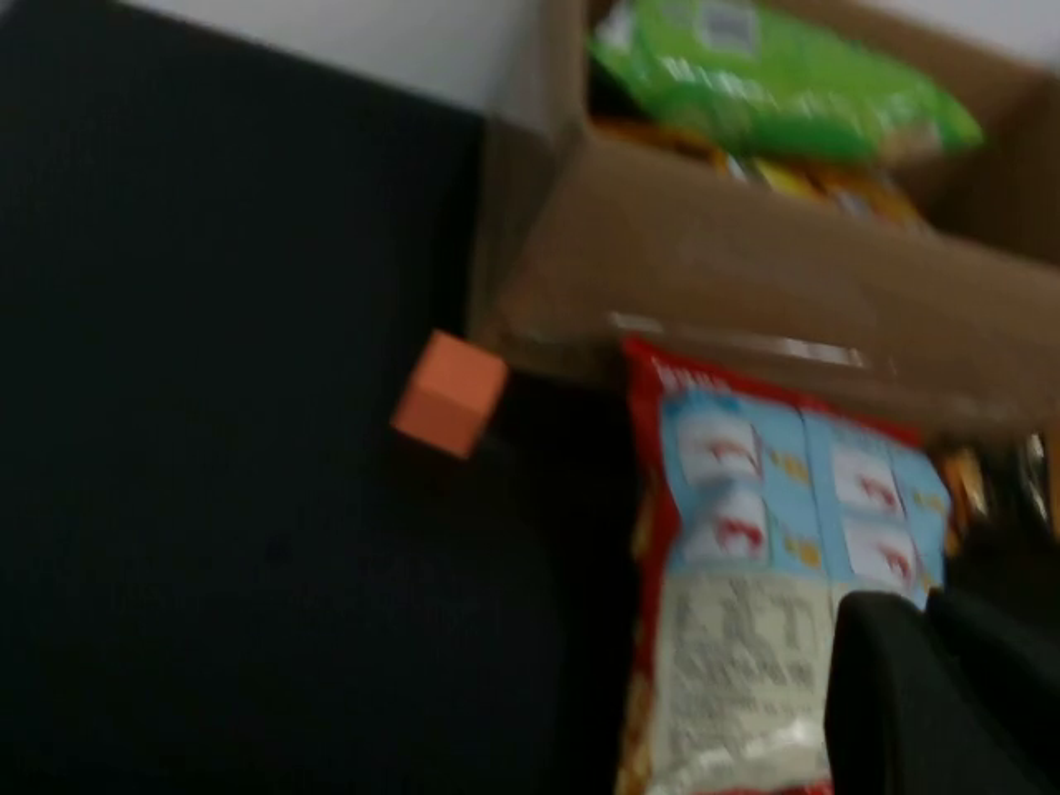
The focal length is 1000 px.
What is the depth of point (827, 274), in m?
0.439
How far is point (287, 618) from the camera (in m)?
0.390
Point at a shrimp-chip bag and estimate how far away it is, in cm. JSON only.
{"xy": [746, 565], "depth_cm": 38.2}
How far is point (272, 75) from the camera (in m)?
0.593
